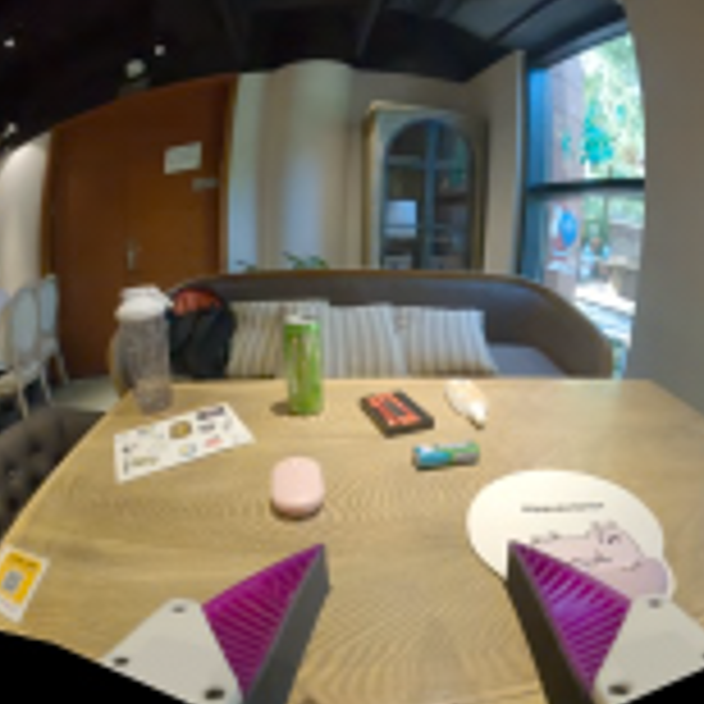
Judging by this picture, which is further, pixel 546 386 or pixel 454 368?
pixel 454 368

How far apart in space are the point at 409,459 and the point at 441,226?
259.5cm

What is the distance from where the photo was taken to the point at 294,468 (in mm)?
450

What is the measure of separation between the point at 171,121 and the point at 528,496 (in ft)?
11.716

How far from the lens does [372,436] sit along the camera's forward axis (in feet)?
1.834

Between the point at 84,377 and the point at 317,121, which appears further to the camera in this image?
the point at 84,377

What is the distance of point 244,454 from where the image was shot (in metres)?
0.518

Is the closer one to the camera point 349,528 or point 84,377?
point 349,528

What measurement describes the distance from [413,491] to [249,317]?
1337 millimetres

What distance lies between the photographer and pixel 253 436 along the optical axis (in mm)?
567

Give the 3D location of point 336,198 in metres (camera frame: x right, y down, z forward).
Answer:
(-0.150, -1.186, 2.942)

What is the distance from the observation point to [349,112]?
9.218 ft

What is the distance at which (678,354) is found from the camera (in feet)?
3.383

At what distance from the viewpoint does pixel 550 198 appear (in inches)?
83.13

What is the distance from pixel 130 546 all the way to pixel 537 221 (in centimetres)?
258.9

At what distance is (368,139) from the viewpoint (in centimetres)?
256.5

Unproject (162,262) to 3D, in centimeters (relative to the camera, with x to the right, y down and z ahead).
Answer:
(-158.7, -76.6, 299.6)

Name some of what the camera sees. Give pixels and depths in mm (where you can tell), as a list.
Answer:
- pink mouse [299, 486]: 415 mm
- yellow card [16, 582]
- sofa [441, 294]: 1632 mm
- green cup [299, 358]: 603 mm
- wooden table [377, 550]: 345 mm
- paper sheet [180, 441]: 554 mm
